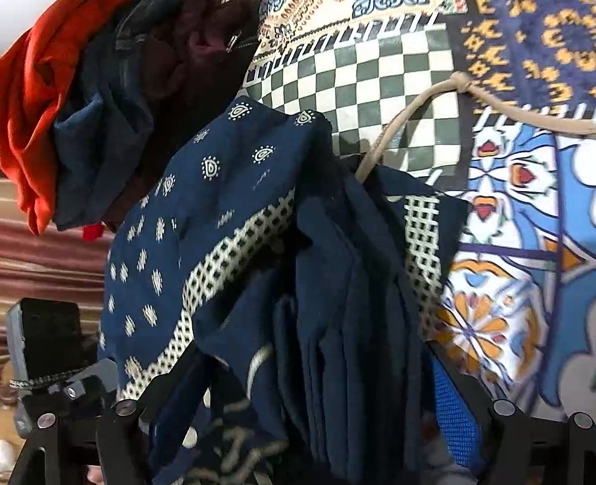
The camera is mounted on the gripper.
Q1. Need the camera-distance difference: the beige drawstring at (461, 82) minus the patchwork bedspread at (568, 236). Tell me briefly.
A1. That's about 0.033 meters.

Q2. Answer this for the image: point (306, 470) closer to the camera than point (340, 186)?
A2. yes

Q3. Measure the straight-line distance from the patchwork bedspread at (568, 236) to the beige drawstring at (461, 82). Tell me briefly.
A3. That's roughly 0.075 meters.

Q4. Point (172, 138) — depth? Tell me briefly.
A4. Roughly 0.234 meters.

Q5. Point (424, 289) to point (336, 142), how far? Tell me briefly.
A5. Best guess: 0.081 meters.

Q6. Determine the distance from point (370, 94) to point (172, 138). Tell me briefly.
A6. It comes to 0.176 meters.

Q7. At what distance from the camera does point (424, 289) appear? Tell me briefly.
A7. Around 0.107 meters.

